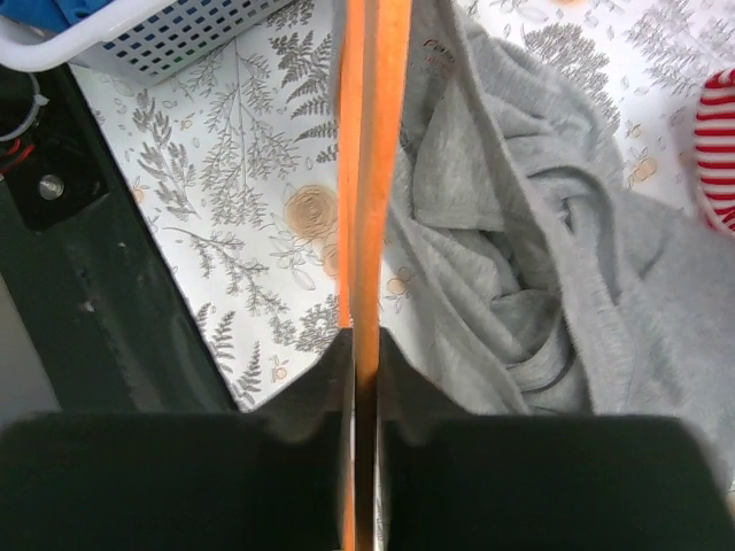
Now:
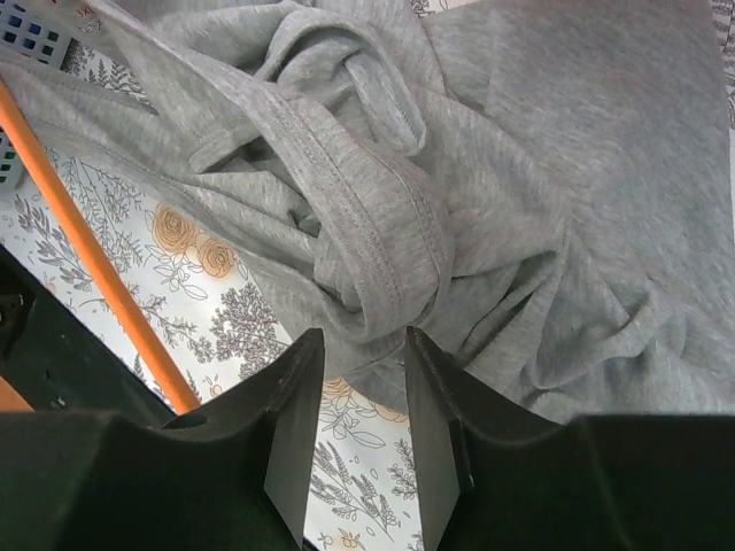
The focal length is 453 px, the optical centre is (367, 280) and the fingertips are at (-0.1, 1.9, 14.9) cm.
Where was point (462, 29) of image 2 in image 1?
[648, 216]
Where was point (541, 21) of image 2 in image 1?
[706, 247]
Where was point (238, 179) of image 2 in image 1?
[459, 250]
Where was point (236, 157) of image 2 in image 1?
[467, 233]
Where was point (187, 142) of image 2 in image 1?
[438, 202]
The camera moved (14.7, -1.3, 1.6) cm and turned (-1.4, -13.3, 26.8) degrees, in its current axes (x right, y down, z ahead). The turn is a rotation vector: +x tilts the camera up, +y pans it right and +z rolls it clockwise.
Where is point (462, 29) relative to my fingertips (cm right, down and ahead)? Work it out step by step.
Match in image 1: (648, 216)
Lens distortion: small
With the camera's turn undone = (648, 216) rotated by (1.4, 13.3, -26.8) degrees = (741, 21)
Disparity in x = 741 − 462 = 279 px
Pixels from centre = 741 − 367 = 374 px
Depth = (focal length × move right − pixels from centre × move ahead) ÷ disparity = (453 × 14.7 − 374 × 1.6) ÷ 279 = (6659.1 − 598.4) ÷ 279 = 6060.7 ÷ 279 = 21.7 cm
Right of the camera ≈ 4.6 cm
Down from the camera ≈ -12.2 cm
From the fingertips = (right, down, depth) − fingertips = (4.6, -12.2, 21.7) − (-0.1, 1.9, 14.9) = (4.7, -14.1, 6.8) cm
Between the fingers? no
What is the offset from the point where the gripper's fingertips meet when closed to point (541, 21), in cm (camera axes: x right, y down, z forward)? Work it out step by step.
Match in image 1: (706, 247)
Lens distortion: small
With the camera's turn undone = (706, 247) rotated by (1.4, 13.3, -26.8) degrees = (835, 14)
Disparity in x = 835 − 541 = 294 px
Pixels from centre = 835 − 367 = 468 px
Depth = (focal length × move right − pixels from centre × move ahead) ÷ disparity = (453 × 14.7 − 468 × 1.6) ÷ 294 = (6659.1 − 748.8) ÷ 294 = 5910.3 ÷ 294 = 20.1 cm
Right of the camera ≈ 7.8 cm
Down from the camera ≈ -11.7 cm
From the fingertips = (right, down, depth) − fingertips = (7.8, -11.7, 20.1) − (-0.1, 1.9, 14.9) = (7.9, -13.6, 5.2) cm
Between the fingers? no
